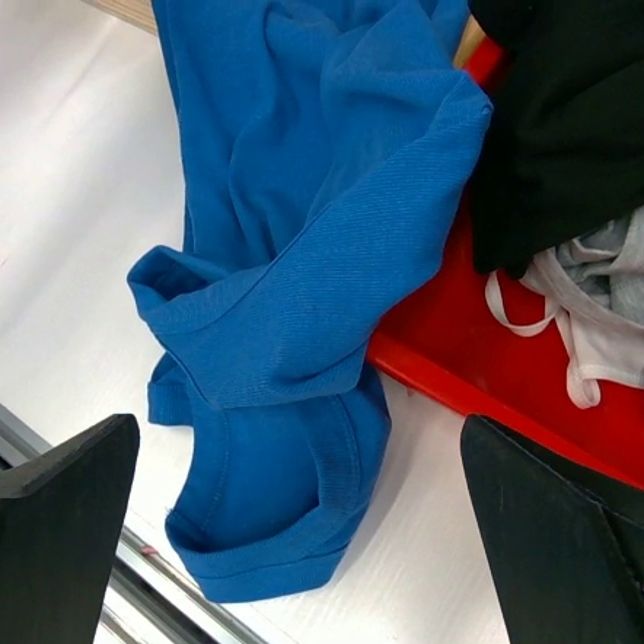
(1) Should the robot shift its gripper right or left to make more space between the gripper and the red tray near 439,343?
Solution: left
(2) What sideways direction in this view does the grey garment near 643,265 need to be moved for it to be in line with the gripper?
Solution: left
